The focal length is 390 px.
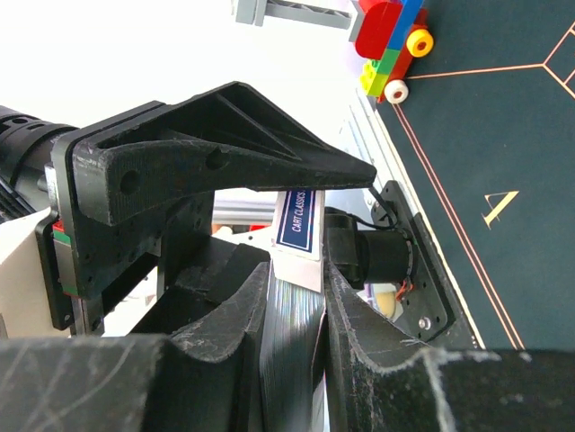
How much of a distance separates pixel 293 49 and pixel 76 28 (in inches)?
10.76

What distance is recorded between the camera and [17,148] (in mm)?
164

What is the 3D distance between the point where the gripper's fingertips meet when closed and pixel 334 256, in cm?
24.9

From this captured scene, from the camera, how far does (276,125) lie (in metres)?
0.176

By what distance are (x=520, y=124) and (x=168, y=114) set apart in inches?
11.44

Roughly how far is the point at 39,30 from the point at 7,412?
23.20 inches

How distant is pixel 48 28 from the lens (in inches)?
19.14

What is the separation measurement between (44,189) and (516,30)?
0.362 meters

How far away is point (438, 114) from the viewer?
419 millimetres

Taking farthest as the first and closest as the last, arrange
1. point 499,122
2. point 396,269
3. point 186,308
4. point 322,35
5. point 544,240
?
1. point 322,35
2. point 396,269
3. point 499,122
4. point 544,240
5. point 186,308

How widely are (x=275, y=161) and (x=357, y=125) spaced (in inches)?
19.90

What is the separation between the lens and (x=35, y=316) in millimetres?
135

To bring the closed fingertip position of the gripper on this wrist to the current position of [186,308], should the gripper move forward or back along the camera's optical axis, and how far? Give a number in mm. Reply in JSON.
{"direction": "forward", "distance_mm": 30}

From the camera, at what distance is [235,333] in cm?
8.0

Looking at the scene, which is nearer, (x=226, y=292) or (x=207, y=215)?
(x=226, y=292)

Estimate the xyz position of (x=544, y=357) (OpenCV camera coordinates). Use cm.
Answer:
(2.2, 1.2, 3.1)

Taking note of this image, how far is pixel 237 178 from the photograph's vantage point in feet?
0.478

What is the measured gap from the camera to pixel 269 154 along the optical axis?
6.39 inches

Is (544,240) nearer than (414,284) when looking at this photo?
Yes

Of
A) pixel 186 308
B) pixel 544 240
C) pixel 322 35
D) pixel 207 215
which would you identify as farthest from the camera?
pixel 322 35

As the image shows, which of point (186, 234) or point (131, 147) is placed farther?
point (186, 234)

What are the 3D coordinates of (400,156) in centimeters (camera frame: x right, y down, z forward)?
(14.5, -7.6, 49.5)

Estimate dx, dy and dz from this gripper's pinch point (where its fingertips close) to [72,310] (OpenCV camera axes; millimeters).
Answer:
(-85, 7, 0)

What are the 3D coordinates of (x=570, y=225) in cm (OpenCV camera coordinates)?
(20.0, 0.7, 26.6)

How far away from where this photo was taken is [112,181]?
0.116 metres

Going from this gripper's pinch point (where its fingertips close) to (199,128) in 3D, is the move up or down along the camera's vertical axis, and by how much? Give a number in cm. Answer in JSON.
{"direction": "up", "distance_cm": 6.4}

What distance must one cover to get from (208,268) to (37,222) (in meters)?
0.083
